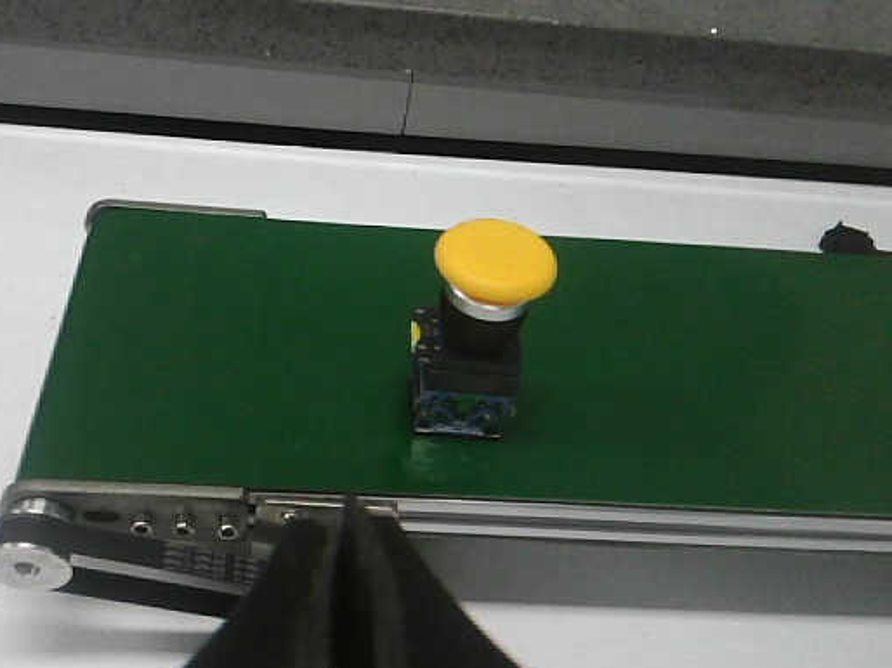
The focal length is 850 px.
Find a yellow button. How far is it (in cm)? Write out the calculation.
Pixel: (497, 261)
Opposite edges: (436, 261), (556, 261)
Size in pixels = 556 - 436 = 120 px
Actual size ~ 3.7 cm
Distance from the camera = focal length * actual size / size in pixels = 850 * 3.7 / 120 = 26.2 cm
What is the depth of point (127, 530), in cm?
28.8
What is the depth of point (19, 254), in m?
0.458
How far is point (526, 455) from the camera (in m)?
0.309
